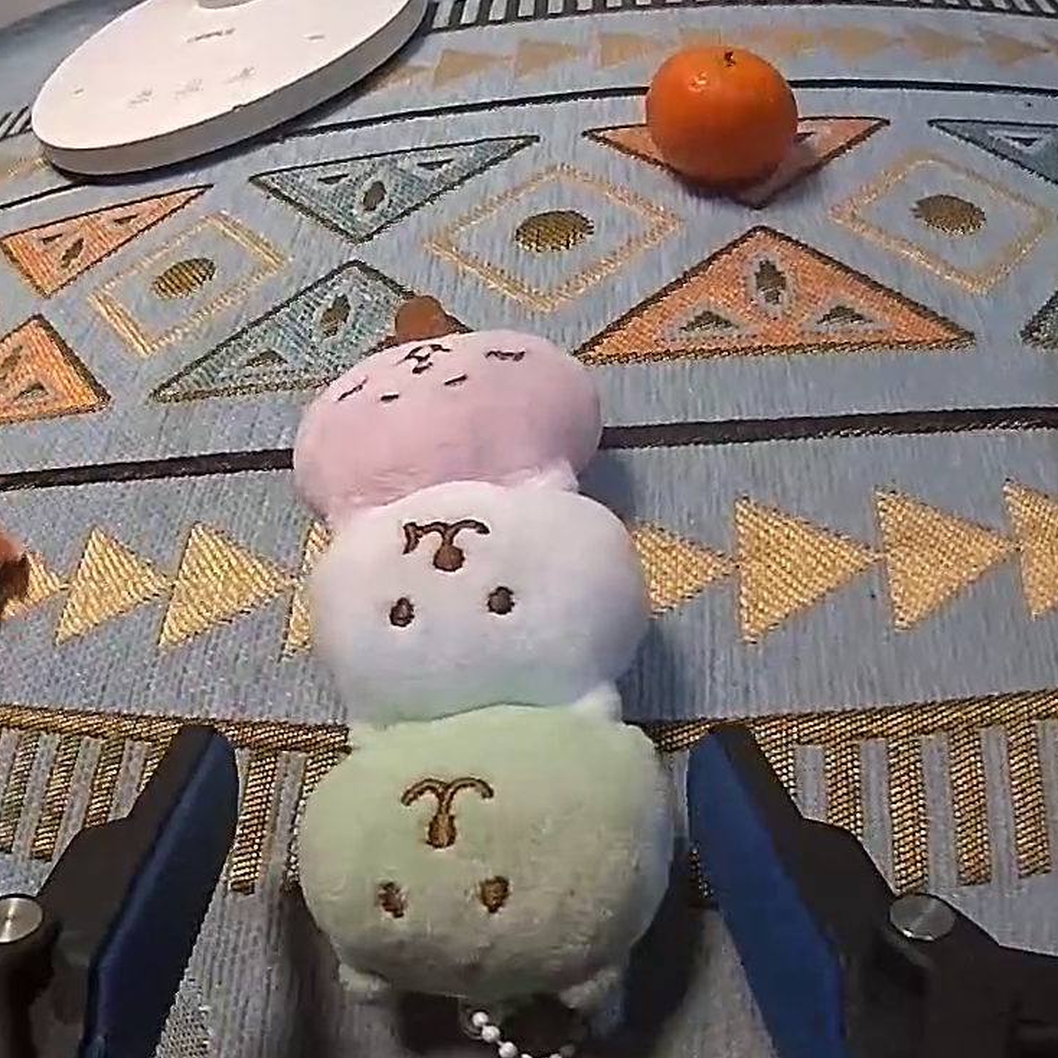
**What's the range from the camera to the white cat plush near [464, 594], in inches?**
4.7 in

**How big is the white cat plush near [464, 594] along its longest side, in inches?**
1.9 in

